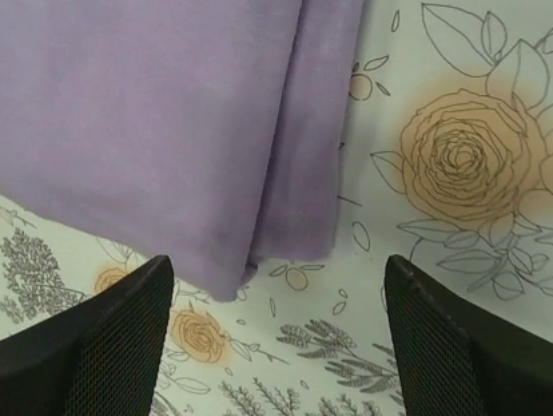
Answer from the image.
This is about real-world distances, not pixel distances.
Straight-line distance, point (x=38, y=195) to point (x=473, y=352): 17.3 cm.
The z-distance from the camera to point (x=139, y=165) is 17.2 cm.
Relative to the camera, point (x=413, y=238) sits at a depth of 16.8 cm.
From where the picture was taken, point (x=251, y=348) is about 22.1 cm away.
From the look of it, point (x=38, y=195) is 20.1 cm from the camera.
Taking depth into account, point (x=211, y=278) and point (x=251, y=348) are 5.6 cm apart.
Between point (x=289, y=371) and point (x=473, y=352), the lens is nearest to point (x=473, y=352).
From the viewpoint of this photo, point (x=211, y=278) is 17.9 cm away.
